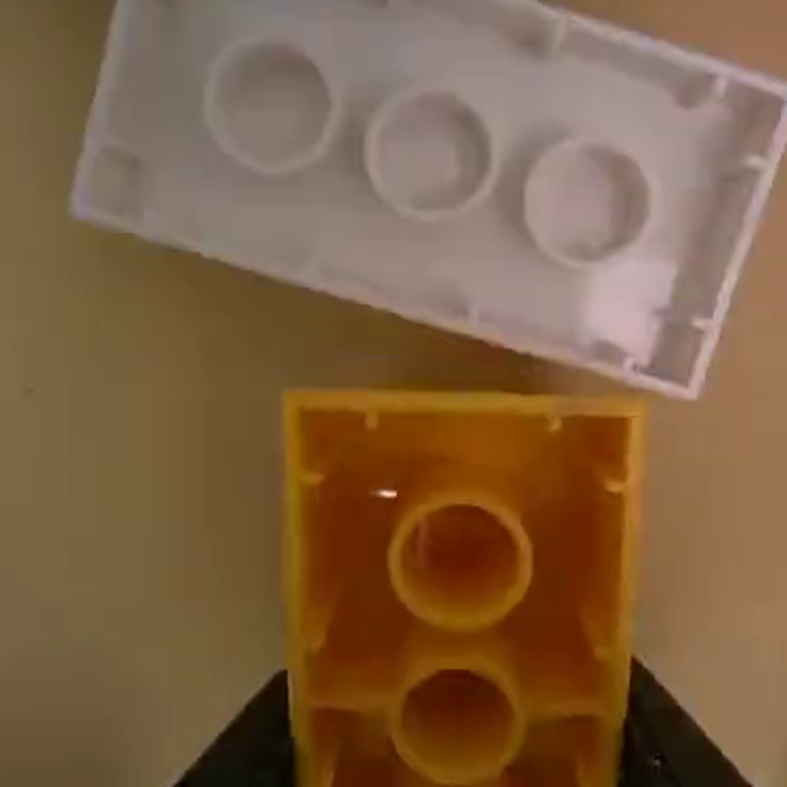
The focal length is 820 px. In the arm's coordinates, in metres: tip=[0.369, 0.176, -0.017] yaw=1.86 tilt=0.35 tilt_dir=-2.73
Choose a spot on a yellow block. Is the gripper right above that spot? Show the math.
Yellow block: pixel (458, 653)
Spot straight below the gripper: (458, 706)
Gap right in the picture ≈ 0.001 m
Gap up in the picture ≈ 0.012 m
Picture right, in the arm's axes = (cos(yaw), sin(yaw)) = (cos(1.86), sin(1.86)) = (-0.285, 0.958)
Picture up, in the arm's axes = (-sin(yaw), cos(yaw)) = (-0.958, -0.285)
Move = gap right × picture right + gap up × picture up = 0.001 × (-0.285, 0.958) + 0.012 × (-0.958, -0.285) = (-0.012, -0.002) m
Goal = tip + move = (0.369, 0.176) + (-0.012, -0.002) = (0.357, 0.174) m
Length of the move = √((-0.012)² + (-0.002)²) = 0.012 m
Lined up (within 0.02 m)? 0.012 < 0.02, so yes
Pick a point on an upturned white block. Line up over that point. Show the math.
Upturned white block: pixel (427, 160)
Spot straight below the gripper: (458, 706)
Gap right in the picture ≈ -0.003 m
Gap up in the picture ≈ 0.059 m
Picture right, in the arm's axes = (cos(yaw), sin(yaw)) = (cos(1.86), sin(1.86)) = (-0.285, 0.958)
Picture up, in the arm's axes = (-sin(yaw), cos(yaw)) = (-0.958, -0.285)
Move = gap right × picture right + gap up × picture up = -0.003 × (-0.285, 0.958) + 0.059 × (-0.958, -0.285) = (-0.056, -0.020) m
Goal = tip + move = (0.369, 0.176) + (-0.056, -0.020) = (0.313, 0.156) m
Length of the move = √((-0.056)² + (-0.020)²) = 0.059 m
Already lined up (within 0.02 m)? 0.059 ≥ 0.02, so no
